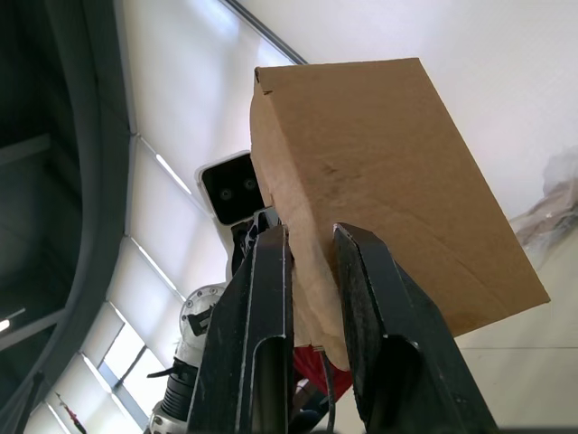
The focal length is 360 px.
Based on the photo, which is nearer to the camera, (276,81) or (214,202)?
(276,81)

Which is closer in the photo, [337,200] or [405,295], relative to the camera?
[405,295]

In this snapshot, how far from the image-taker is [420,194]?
0.372 ft

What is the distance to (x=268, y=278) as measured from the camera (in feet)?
0.233

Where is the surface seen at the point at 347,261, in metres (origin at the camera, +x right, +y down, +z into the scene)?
(0.013, 0.011, 0.084)

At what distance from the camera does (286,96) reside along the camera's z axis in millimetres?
120

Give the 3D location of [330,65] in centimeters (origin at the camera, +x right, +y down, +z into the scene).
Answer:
(1.4, -5.4, 12.8)

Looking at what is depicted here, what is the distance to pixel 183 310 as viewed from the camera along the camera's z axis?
321 mm

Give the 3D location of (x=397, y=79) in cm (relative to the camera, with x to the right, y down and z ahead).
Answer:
(4.0, -5.2, 13.3)

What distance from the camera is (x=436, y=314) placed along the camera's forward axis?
6.7 centimetres

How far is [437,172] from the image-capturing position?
11.9cm

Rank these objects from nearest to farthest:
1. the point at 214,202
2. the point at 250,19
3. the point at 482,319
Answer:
the point at 482,319 < the point at 214,202 < the point at 250,19

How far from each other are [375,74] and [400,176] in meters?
0.043

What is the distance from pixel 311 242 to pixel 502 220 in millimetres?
65

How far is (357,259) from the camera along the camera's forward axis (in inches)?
2.96

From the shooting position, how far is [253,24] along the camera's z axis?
1.114 m

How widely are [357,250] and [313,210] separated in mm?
31

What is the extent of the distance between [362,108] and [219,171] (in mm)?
131

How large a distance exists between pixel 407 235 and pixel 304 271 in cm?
3.3

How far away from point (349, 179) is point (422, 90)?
5.3cm

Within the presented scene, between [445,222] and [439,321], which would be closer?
[439,321]

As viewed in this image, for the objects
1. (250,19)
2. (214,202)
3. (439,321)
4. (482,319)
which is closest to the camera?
(439,321)

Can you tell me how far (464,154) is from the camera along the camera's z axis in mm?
125
